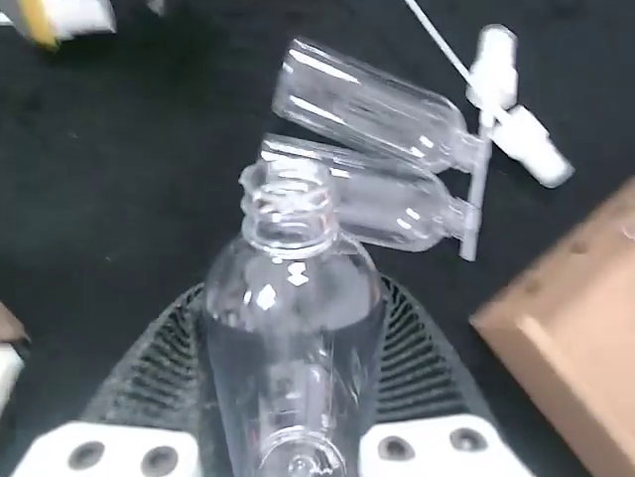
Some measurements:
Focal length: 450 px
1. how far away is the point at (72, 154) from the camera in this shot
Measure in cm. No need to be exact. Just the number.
25
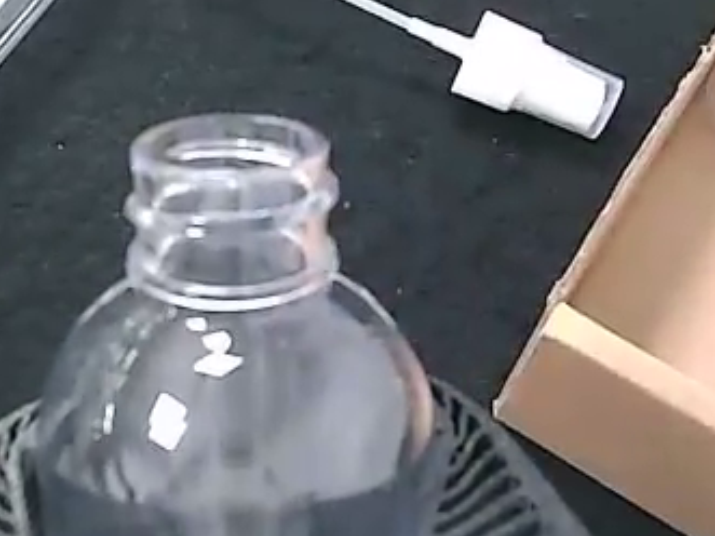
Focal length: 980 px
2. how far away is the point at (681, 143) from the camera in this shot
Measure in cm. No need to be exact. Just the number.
27
